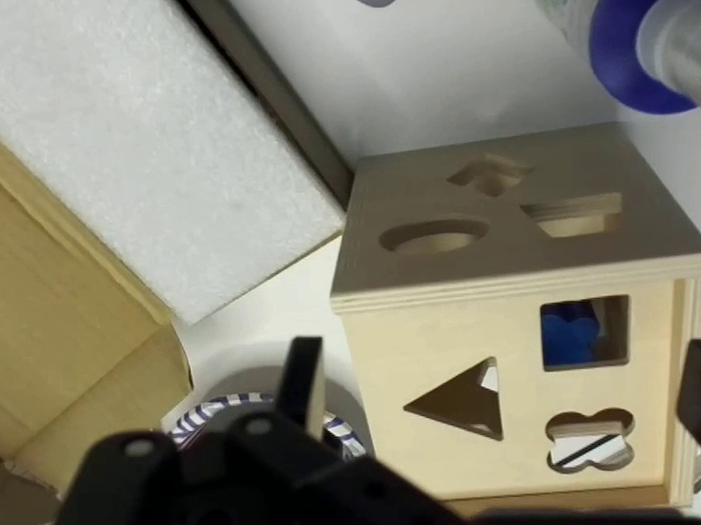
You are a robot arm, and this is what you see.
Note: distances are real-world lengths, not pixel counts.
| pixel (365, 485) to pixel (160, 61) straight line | 27.2 centimetres |
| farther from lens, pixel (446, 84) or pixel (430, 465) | Pixel (446, 84) |
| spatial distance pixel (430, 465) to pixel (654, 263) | 13.8 centimetres |
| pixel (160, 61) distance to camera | 31.6 centimetres |
